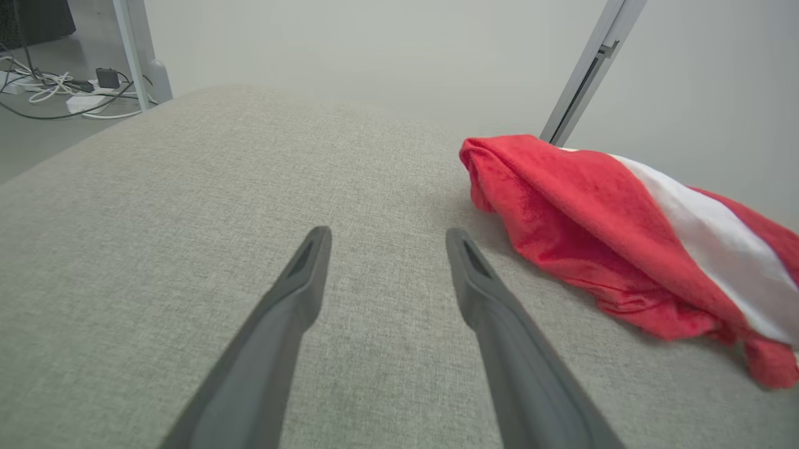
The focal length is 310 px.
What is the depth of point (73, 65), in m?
1.11
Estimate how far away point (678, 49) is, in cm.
60.4
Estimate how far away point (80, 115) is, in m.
0.93
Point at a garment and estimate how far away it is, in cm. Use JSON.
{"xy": [612, 231], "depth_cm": 17.7}
